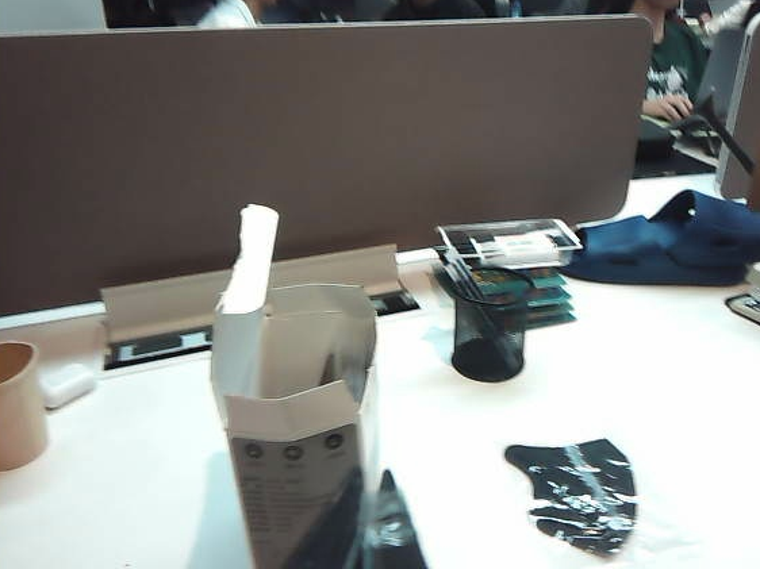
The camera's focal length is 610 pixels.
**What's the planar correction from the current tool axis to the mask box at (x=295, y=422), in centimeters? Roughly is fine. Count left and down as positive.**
7, 17

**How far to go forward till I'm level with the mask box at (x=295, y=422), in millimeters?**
185

